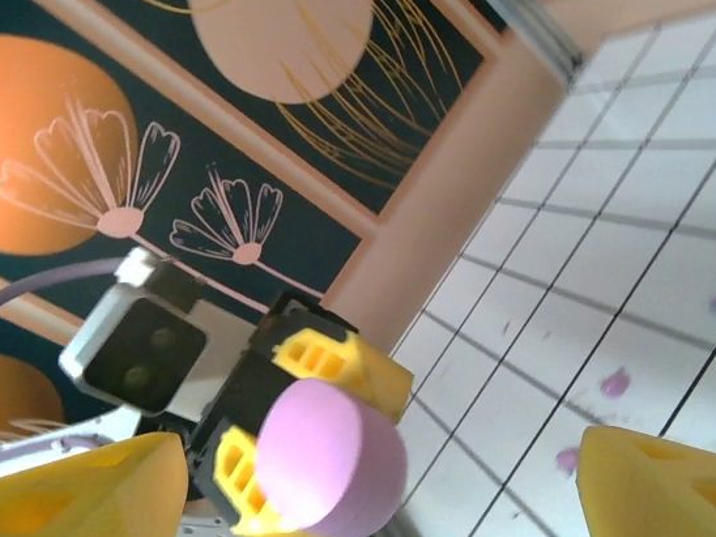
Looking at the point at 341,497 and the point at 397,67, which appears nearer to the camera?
the point at 341,497

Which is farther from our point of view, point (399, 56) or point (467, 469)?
point (399, 56)

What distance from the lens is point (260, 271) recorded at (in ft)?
2.50

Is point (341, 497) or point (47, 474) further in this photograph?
point (341, 497)

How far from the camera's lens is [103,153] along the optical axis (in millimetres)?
665

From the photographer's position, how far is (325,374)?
0.647 ft

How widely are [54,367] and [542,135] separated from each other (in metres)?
0.76

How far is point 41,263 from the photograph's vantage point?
0.67 m

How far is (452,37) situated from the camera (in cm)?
79.1

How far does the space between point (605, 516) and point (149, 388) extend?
0.18 metres

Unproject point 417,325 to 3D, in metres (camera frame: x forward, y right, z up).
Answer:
(0.758, 0.088, -0.084)

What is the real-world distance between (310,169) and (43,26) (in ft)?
1.20

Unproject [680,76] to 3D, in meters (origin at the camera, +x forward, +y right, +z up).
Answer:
(0.599, 0.383, 0.229)

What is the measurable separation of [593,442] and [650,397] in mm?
400

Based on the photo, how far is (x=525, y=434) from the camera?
50.0 centimetres

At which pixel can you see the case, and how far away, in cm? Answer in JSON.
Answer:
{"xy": [331, 459], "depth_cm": 14.4}

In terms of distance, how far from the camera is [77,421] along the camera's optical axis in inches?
27.96

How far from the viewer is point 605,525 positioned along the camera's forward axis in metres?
0.08
